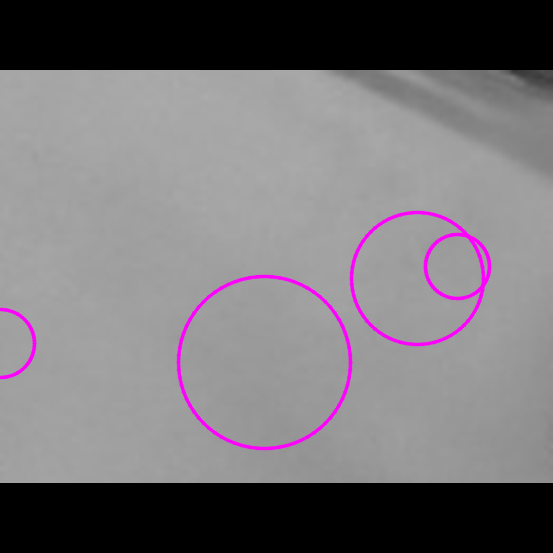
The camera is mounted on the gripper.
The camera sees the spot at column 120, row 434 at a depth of 19.3 centimeters.
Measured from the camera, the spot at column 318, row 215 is 22.4 centimeters away.
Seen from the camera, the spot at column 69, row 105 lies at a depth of 26.2 centimeters.
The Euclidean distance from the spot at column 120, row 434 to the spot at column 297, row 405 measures 3.8 centimeters.
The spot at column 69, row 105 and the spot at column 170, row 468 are 12.2 centimeters apart.
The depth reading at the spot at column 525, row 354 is 19.5 centimeters.
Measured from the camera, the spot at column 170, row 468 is 18.7 centimeters away.
